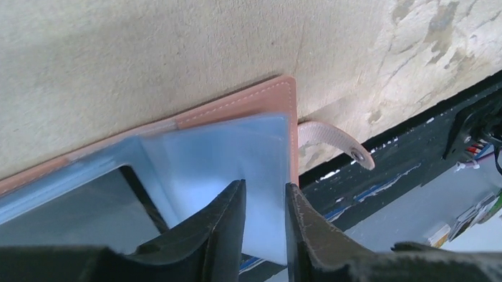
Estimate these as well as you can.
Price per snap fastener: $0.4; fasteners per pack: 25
is it lined up with the card holder at (259, 106) within 4 cm or not
Write 1 for yes and 0 for no.
1
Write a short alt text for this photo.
A pinkish-tan case with a pale blue lining and a small strap lies on a worn, speckled surface, with dark gripper fingers in front.
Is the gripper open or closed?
The two dark fingers are close together with only a narrow gap between them, so it looks nearly closed.
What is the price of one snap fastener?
One snap fastener costs $0.4.
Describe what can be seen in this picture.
Dark gripper fingers reach in from the bottom edge over a stitched pinkish-tan case with a pale blue inside and a strap with a snap, resting on a worn beige surface, with a dark strip and some clutter off to the right.
